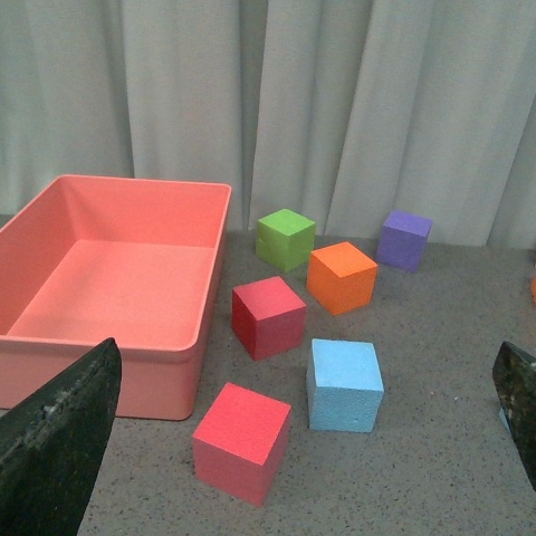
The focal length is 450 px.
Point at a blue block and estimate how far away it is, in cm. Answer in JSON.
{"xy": [344, 380], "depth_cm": 38.8}
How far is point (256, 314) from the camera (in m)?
0.46
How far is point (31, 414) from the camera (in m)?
0.07
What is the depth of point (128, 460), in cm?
37.8
